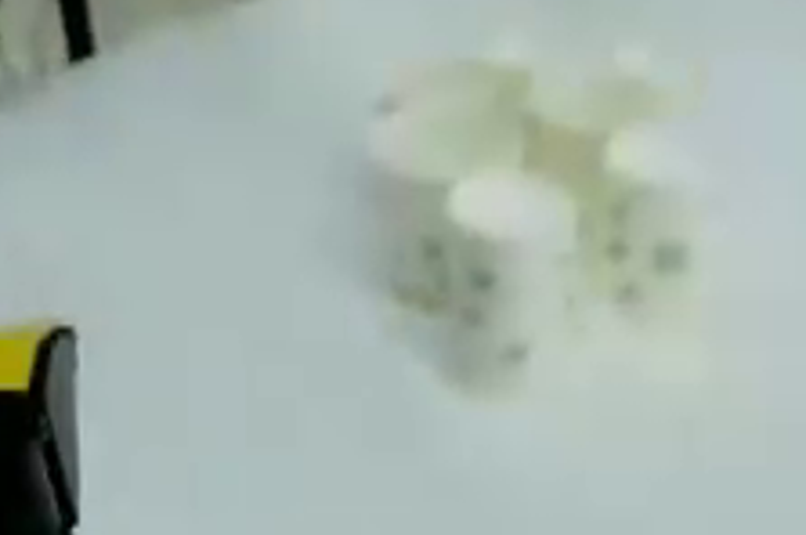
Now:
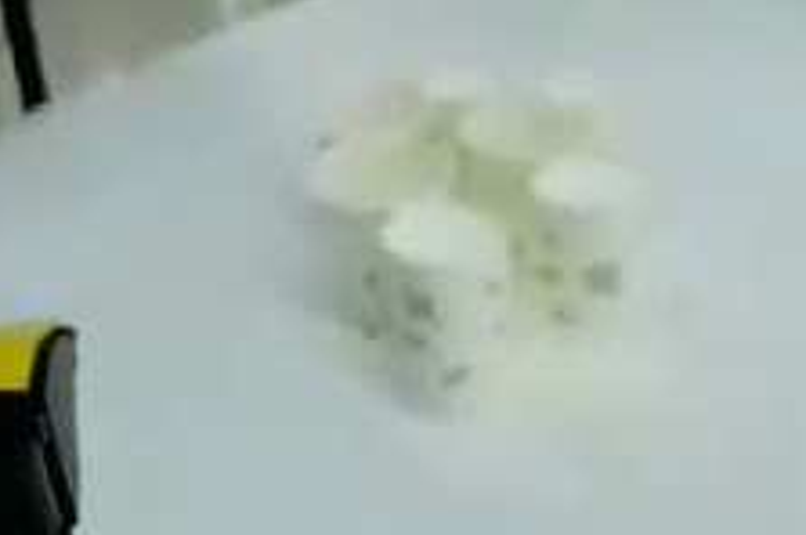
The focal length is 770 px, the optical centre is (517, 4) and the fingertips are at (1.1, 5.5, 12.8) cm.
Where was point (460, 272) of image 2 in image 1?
[527, 246]
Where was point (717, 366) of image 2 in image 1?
[779, 356]
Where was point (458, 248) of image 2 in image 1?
[526, 220]
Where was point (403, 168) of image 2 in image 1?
[470, 135]
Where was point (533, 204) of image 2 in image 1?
[605, 177]
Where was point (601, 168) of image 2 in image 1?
[668, 146]
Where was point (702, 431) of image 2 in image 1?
[762, 423]
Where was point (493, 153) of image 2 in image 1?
[563, 124]
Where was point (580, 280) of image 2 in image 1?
[647, 258]
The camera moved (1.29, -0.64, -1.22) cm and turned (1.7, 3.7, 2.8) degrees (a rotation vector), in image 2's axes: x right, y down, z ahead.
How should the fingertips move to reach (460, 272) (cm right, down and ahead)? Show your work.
Match in image 1: (527, 246)
Lens distortion: too large to triangulate
Depth by eye ~ 29.3 cm
Right of the camera ~ -2.3 cm
Down from the camera ~ 10.7 cm
Offset = (right, down, depth) - fingertips = (-2.3, 10.7, 29.3) - (1.1, 5.5, 12.8) = (-3.4, 5.2, 16.5) cm
Would closing now pinch that exact spot? no
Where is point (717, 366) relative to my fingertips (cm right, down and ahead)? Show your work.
Match in image 1: (779, 356)
Lens distortion: too large to triangulate
Depth by eye ~ 33.2 cm
Right of the camera ~ 9.6 cm
Down from the camera ~ 17.4 cm
Offset = (right, down, depth) - fingertips = (9.6, 17.4, 33.2) - (1.1, 5.5, 12.8) = (8.5, 11.9, 20.4) cm
Would closing now pinch that exact spot? no
